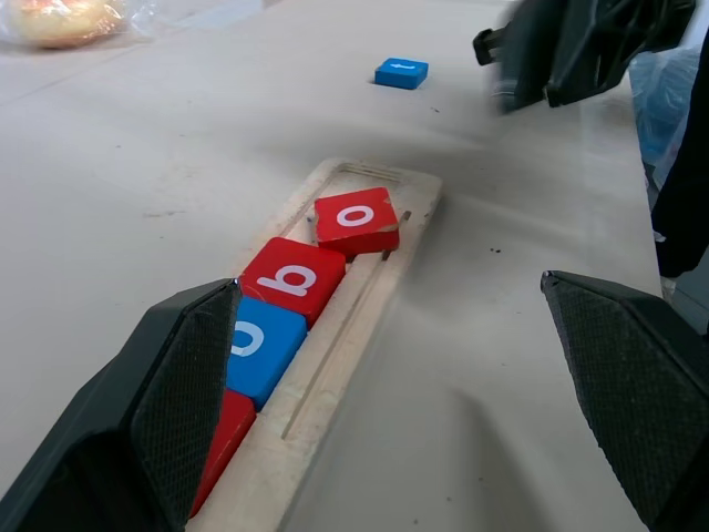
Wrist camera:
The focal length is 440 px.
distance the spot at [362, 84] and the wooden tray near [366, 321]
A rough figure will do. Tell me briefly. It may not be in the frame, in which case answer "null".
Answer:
About 0.22 metres.
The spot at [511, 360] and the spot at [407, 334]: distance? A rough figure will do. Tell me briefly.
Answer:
Approximately 0.03 metres.
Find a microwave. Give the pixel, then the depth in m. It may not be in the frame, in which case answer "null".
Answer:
null
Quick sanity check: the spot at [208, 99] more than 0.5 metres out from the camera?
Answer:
No.
